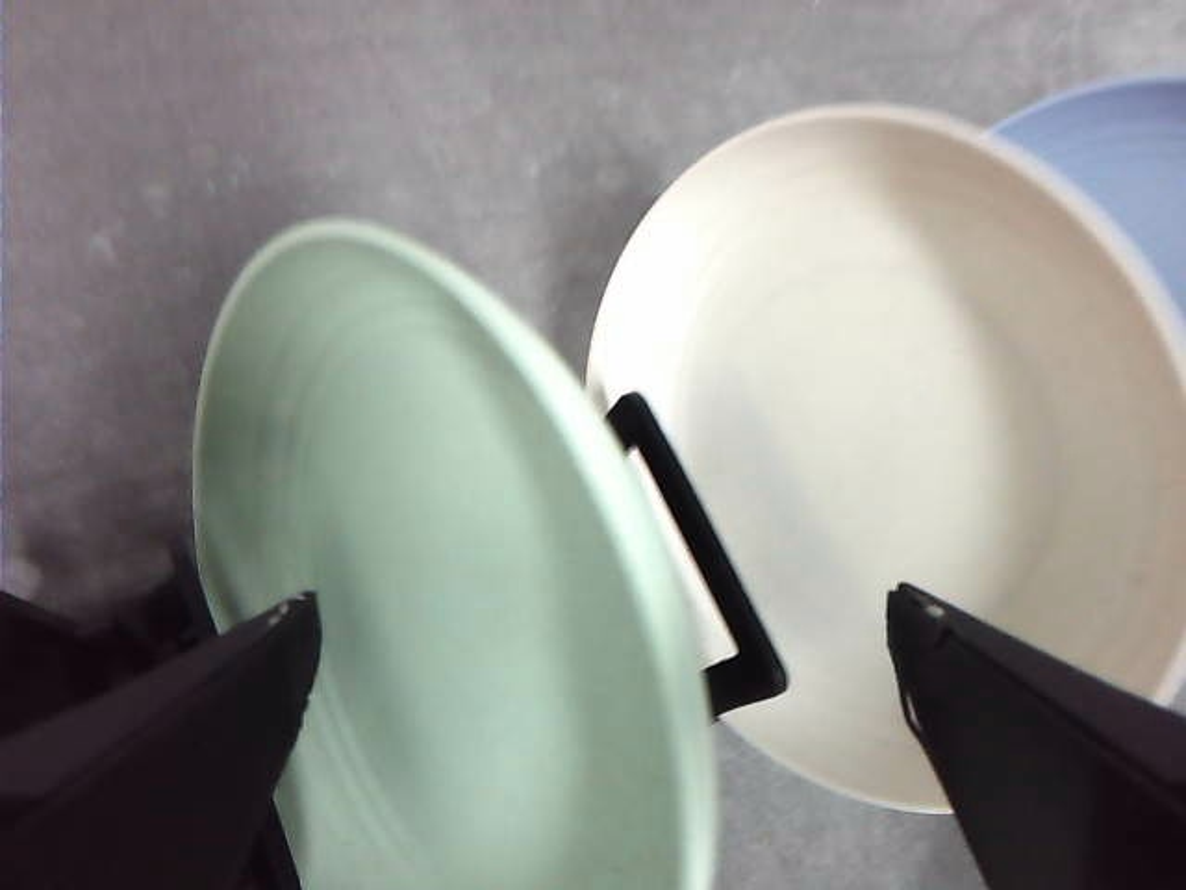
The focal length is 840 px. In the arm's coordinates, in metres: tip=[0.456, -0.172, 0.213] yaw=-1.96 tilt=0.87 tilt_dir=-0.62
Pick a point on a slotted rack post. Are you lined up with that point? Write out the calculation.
Slotted rack post: at (706, 557)
Going straight down, the gripper lands at: (537, 721)
Error right in the image ~ 0.063 m
Error up in the image ~ 0.062 m
Image right, in the arm's axes = (cos(yaw), sin(yaw)) = (cos(-1.96), sin(-1.96)) = (-0.379, -0.925)
Image up, in the arm's axes = (-sin(yaw), cos(yaw)) = (0.925, -0.379)
Move = error right * image right + error up * image up = 0.063 * (-0.379, -0.925) + 0.062 * (0.925, -0.379) = (0.033, -0.082) m
Goal = tip + move = (0.456, -0.172) + (0.033, -0.082) = (0.489, -0.254) m
Length of the move = sqrt(0.033**2 + (-0.082)**2) = 0.088 m
Lined up (within 0.02 m)? 0.088 >= 0.02, so no
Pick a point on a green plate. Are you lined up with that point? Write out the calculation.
Green plate: at (445, 596)
Going straight down, the gripper lands at: (537, 721)
Error right in the image ~ -0.021 m
Error up in the image ~ 0.029 m
Image right, in the arm's axes = (cos(yaw), sin(yaw)) = (cos(-1.96), sin(-1.96)) = (-0.379, -0.925)
Image up, in the arm's axes = (-sin(yaw), cos(yaw)) = (0.925, -0.379)
Move = error right * image right + error up * image up = -0.021 * (-0.379, -0.925) + 0.029 * (0.925, -0.379) = (0.035, 0.008) m
Goal = tip + move = (0.456, -0.172) + (0.035, 0.008) = (0.491, -0.164) m
Length of the move = sqrt(0.035**2 + 0.008**2) = 0.036 m
Lined up (within 0.02 m)? 0.036 >= 0.02, so no
